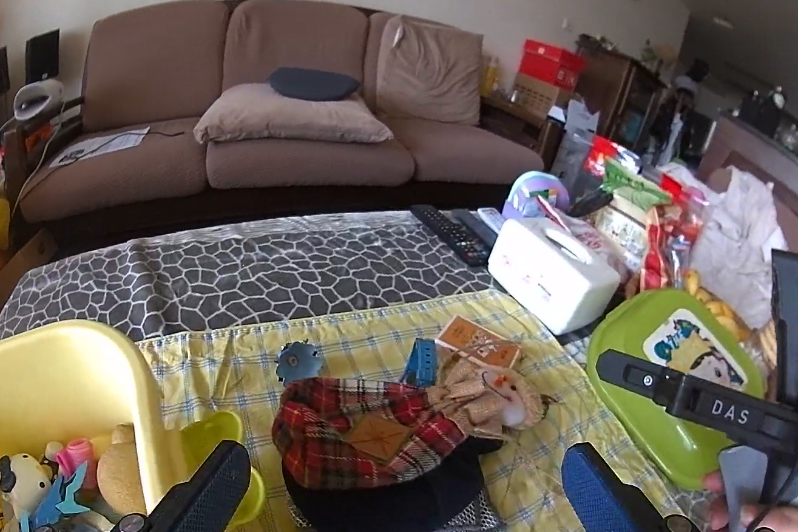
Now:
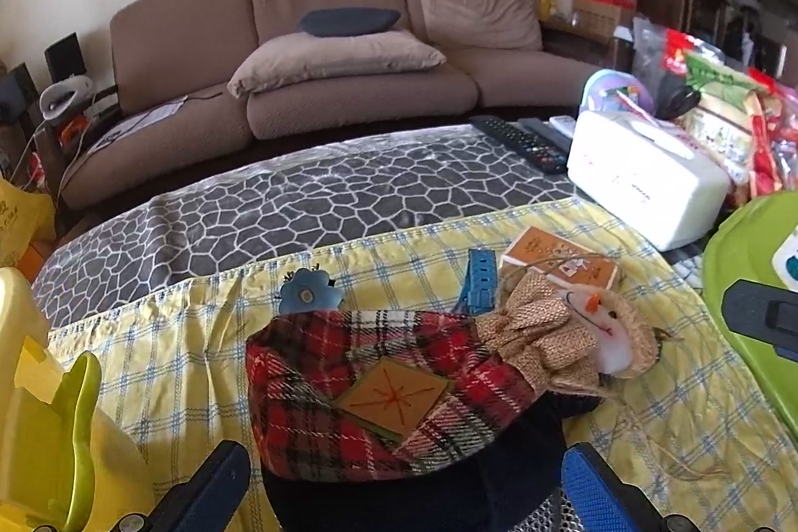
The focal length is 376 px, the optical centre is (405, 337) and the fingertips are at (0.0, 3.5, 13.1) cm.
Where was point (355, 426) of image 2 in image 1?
[362, 453]
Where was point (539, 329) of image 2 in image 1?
[466, 398]
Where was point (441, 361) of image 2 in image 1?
[403, 415]
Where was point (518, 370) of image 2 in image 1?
[454, 422]
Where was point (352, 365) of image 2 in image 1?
[346, 416]
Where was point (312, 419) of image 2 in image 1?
[339, 450]
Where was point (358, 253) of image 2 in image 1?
[326, 328]
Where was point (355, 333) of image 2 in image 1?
[342, 394]
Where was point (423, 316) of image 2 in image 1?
[389, 385]
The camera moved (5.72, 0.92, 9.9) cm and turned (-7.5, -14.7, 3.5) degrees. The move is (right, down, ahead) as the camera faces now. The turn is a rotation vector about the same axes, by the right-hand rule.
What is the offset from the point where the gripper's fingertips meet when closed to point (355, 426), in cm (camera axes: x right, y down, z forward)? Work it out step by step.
Match in image 1: (362, 453)
Lens distortion: small
Without the rotation = (362, 453) rotated by (7.5, 14.7, -3.5) degrees = (464, 401)
Parallax in x = 464 - 355 = 109 px
Pixels from centre = 464 - 405 = 59 px
Depth = (focal length · move right - pixels from centre · move ahead) / parallax = (376 · 5.72 - 59 · 9.9) / 109 = (2150.72 - 584.1) / 109 = 1566.62 / 109 = 14.4 cm
Right of the camera = (x - centre x) · depth / focal length = (355 - 405) · 14.4 / 376 = -1.9 cm
Down from the camera = (y - centre y) · depth / focal length = (426 - 337) · 14.4 / 376 = 3.4 cm
From the fingertips = (right, down, depth) - fingertips = (-1.9, 3.4, 14.4) - (0.0, 3.5, 13.1) = (-1.9, -0.1, 1.3) cm
If I closed now, would that point be between the fingertips? maybe
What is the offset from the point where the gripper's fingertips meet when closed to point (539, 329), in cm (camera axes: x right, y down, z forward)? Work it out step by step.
Match in image 1: (466, 398)
Lens distortion: too large to triangulate
Estimated depth ≈ 16.6 cm
Right of the camera ≈ 6.2 cm
Down from the camera ≈ -0.4 cm
From the fingertips = (right, down, depth) - fingertips = (6.2, -0.4, 16.6) - (0.0, 3.5, 13.1) = (6.2, -3.9, 3.5) cm
If I closed now, would that point be between the fingertips? no
